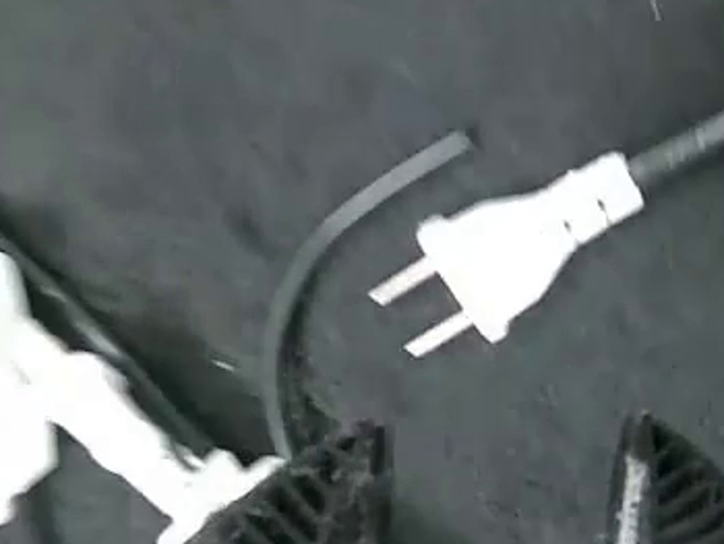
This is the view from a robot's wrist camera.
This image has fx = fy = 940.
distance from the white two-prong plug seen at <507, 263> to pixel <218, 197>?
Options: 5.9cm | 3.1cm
5.9cm
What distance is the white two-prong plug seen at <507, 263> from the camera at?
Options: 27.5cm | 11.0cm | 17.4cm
17.4cm
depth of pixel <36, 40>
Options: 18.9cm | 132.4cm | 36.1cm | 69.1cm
18.9cm
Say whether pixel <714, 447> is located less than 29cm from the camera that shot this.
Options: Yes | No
Yes
